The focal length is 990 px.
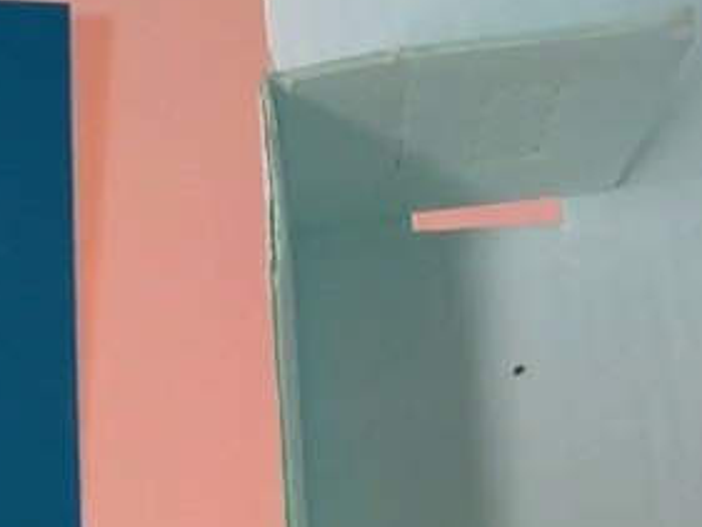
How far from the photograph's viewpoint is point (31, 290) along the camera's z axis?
1.242 feet

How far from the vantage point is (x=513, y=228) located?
0.450ft

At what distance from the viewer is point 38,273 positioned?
38.0 cm

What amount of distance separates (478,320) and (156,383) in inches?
10.72

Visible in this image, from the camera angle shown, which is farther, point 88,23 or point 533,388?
point 88,23

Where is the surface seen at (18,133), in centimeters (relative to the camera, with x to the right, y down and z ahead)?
(-13.0, -5.1, 38.4)

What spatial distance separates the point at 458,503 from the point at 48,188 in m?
0.297

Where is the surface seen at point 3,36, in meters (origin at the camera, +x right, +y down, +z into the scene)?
(-0.136, -0.089, 0.387)

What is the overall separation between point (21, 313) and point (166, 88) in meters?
0.107

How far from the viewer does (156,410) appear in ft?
1.261

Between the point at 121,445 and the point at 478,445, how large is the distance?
0.278 meters

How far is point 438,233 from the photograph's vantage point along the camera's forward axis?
0.449 ft

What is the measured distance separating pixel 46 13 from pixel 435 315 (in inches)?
12.13

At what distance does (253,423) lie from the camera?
39.3 centimetres

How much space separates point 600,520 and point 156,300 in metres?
0.286

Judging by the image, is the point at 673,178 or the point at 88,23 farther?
the point at 88,23

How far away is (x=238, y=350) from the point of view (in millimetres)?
395

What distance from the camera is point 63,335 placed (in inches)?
14.95

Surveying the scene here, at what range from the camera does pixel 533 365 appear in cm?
13.2

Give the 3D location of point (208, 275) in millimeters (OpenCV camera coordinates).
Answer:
(-58, 5, 395)
